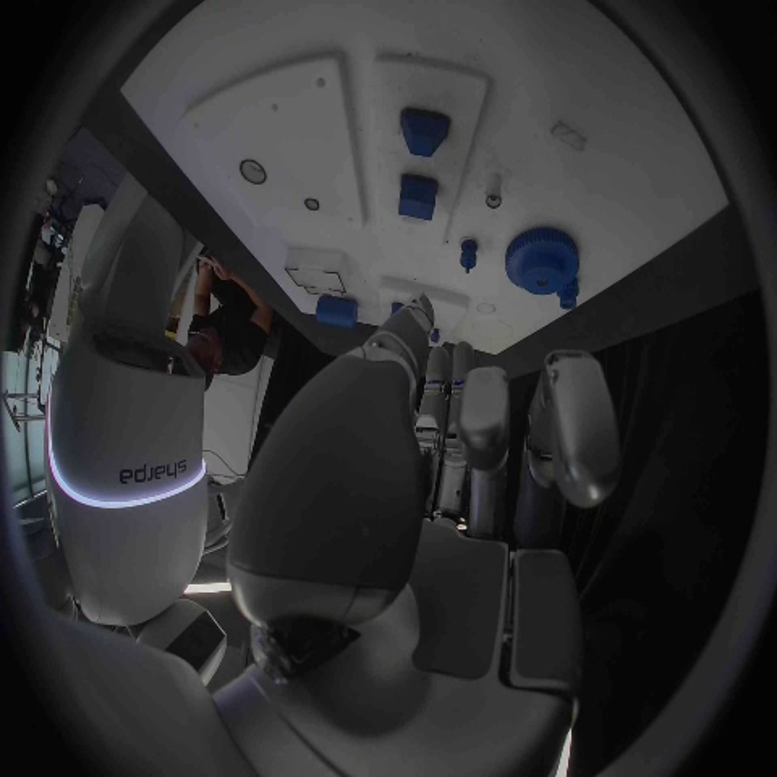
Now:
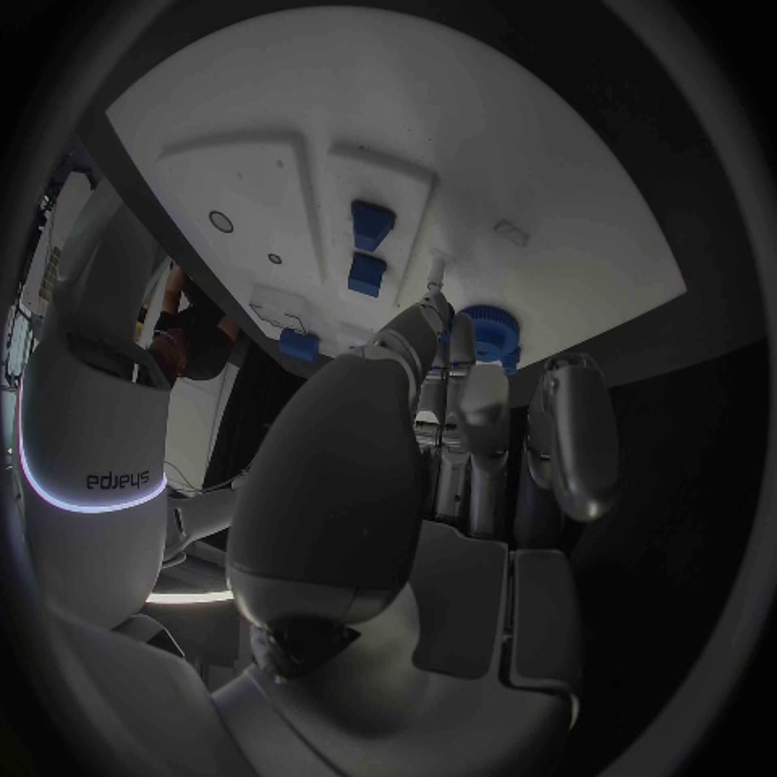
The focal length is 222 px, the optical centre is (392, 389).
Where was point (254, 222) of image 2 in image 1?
[290, 161]
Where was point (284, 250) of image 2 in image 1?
[322, 191]
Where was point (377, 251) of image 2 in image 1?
[429, 169]
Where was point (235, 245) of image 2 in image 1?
[268, 197]
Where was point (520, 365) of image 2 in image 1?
[579, 299]
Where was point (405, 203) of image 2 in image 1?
[460, 105]
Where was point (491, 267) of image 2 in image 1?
[549, 180]
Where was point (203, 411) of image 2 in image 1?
[241, 405]
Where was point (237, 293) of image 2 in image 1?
[269, 264]
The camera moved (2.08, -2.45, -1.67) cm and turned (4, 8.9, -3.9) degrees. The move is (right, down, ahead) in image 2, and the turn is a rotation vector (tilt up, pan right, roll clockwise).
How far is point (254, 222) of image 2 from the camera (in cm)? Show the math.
Match in image 1: (290, 161)
Lens distortion: too large to triangulate
Depth ≈ 12.3 cm
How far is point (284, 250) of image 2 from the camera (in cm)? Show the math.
Match in image 1: (322, 191)
Lens distortion: too large to triangulate
Depth ≈ 14.7 cm
